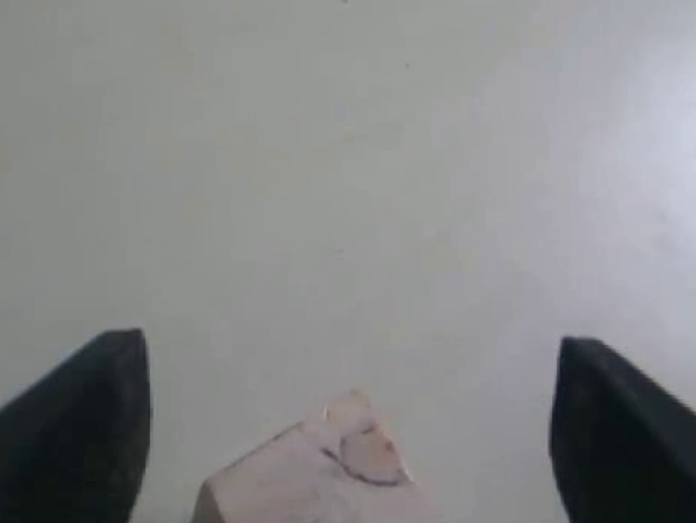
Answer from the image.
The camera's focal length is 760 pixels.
**Of the surface at (112, 352) and the small wood cube seen at (324, 516), which has the smaller depth? Format: JSON**
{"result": "surface at (112, 352)"}

**Of the surface at (642, 36) and the surface at (319, 105), which has the smaller depth? Format: JSON**
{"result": "surface at (319, 105)"}

**Estimate depth: the surface at (149, 248). (Unit: centimeters) Format: JSON**
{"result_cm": 22.9}

**Estimate the real-world distance between the small wood cube seen at (324, 516) and the surface at (149, 248). (Unit: centimeters) Format: JSON**
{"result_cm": 10.7}

**Based on this photo, what's the distance between the surface at (44, 175) and the surface at (112, 352), in centimeters? Format: JSON**
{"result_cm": 14.5}

**From the camera, how far is the surface at (44, 175), in centimeters? Format: JSON**
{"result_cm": 23.3}

